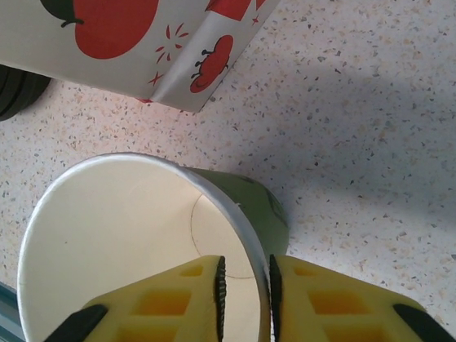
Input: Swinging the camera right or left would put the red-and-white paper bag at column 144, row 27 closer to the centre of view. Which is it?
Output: Left.
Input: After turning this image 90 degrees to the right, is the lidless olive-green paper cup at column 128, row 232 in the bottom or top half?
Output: Top.
